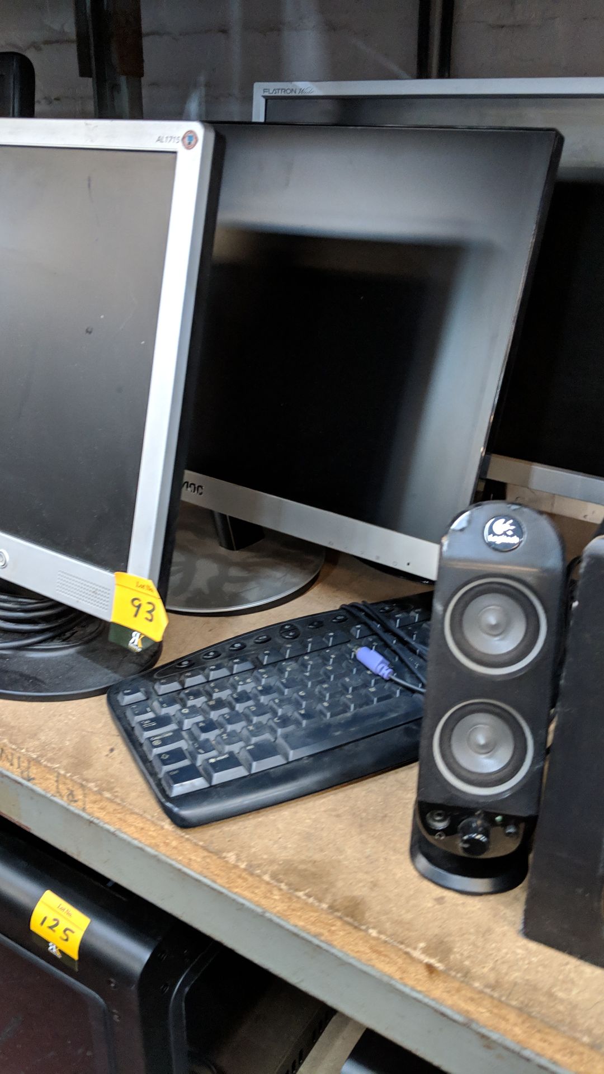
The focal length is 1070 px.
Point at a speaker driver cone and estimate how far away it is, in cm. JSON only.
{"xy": [494, 626], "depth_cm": 59.8}
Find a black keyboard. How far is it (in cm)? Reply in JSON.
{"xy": [275, 712], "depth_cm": 75.2}
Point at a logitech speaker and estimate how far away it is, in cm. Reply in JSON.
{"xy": [489, 698], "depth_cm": 60.3}
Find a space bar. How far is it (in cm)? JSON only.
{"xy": [344, 729], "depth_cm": 74.2}
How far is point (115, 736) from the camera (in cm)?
76.2
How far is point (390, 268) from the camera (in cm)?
86.7
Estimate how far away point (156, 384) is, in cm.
75.2
